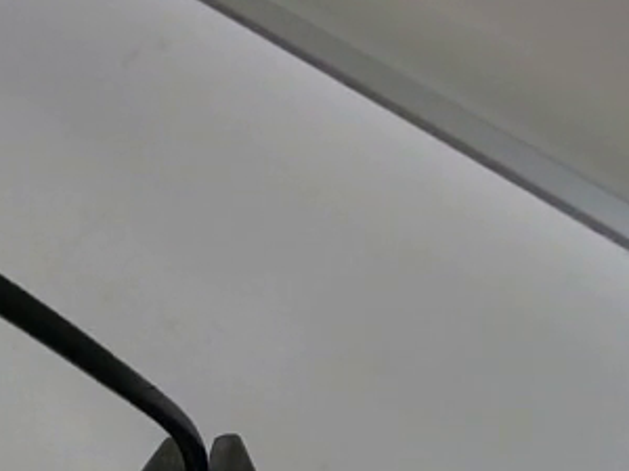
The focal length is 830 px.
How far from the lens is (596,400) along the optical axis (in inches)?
17.53

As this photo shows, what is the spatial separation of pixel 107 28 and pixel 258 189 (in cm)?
19.0

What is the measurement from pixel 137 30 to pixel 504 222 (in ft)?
0.983

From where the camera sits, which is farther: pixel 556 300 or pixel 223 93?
pixel 223 93

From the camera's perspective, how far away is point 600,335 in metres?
0.465

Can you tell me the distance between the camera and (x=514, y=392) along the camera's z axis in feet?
1.480

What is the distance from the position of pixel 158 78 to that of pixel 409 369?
0.276 meters

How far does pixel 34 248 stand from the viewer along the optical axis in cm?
52.4

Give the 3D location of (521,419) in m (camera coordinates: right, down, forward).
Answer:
(0.109, 0.098, 0.443)

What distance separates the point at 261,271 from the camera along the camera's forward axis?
0.503 meters

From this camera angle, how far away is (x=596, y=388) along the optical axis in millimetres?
449

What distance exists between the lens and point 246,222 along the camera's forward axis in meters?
0.522

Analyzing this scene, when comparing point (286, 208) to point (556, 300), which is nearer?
point (556, 300)

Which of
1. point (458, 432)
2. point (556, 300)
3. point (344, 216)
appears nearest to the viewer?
point (458, 432)

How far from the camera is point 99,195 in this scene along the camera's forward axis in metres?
0.542

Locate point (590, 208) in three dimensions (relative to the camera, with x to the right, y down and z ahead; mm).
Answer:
(161, -15, 511)

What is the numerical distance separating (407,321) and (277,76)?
8.01 inches

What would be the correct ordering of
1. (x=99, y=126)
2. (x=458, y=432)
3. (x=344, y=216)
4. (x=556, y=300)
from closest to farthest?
(x=458, y=432) < (x=556, y=300) < (x=344, y=216) < (x=99, y=126)

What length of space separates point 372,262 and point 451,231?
5.1 centimetres

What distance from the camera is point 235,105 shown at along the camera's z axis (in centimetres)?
57.1

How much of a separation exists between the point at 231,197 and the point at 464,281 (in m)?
0.154

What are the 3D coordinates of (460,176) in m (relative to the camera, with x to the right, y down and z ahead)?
(0.088, -0.034, 0.527)

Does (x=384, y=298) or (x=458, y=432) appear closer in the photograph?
(x=458, y=432)
